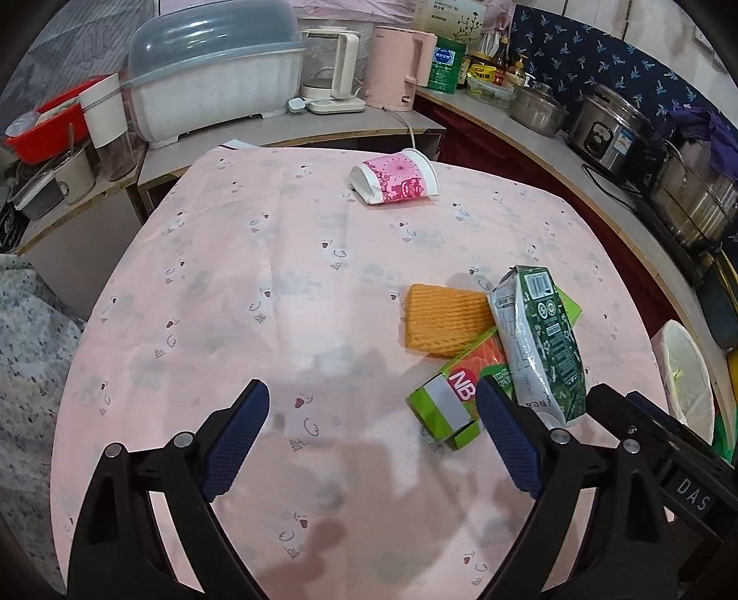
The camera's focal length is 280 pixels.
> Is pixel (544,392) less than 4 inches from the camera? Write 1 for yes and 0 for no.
0
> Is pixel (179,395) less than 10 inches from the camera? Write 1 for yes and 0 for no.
1
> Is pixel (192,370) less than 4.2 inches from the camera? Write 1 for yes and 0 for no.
0
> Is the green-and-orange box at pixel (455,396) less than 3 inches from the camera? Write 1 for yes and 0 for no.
0
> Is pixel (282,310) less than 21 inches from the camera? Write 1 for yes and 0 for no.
1
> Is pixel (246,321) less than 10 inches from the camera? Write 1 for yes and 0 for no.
1
